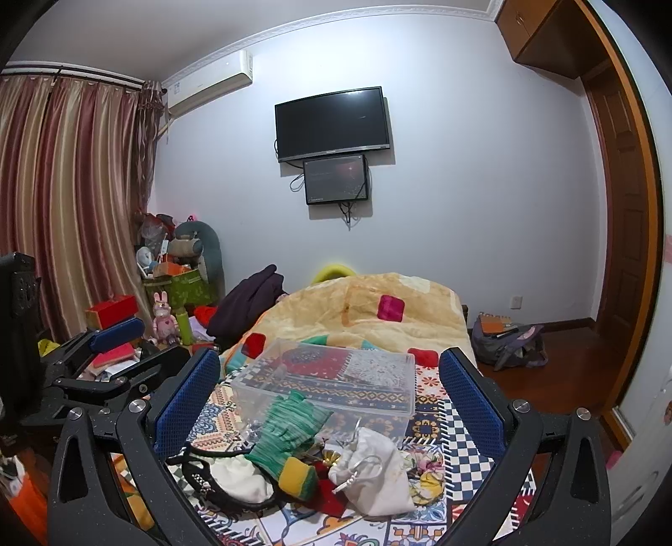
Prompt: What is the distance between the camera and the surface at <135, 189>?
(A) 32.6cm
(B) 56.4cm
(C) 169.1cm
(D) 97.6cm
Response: (C)

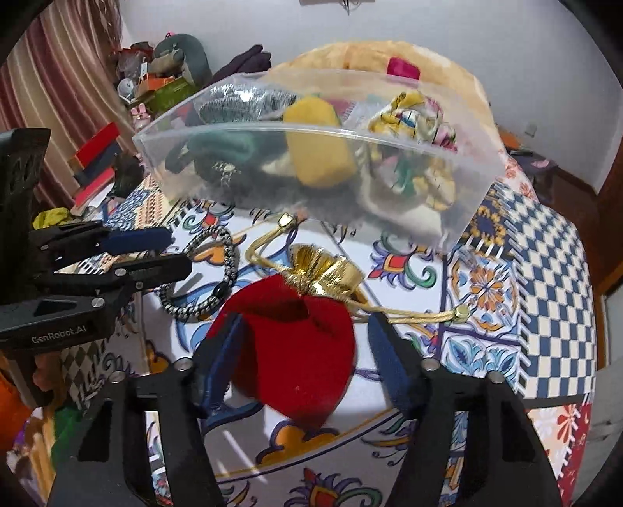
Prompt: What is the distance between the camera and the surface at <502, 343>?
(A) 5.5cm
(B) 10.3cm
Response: (B)

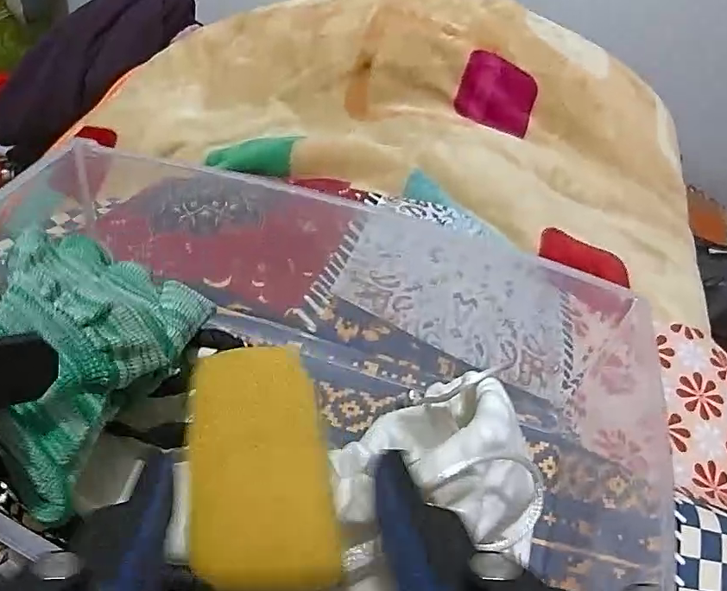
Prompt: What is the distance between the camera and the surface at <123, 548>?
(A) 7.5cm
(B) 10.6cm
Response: (A)

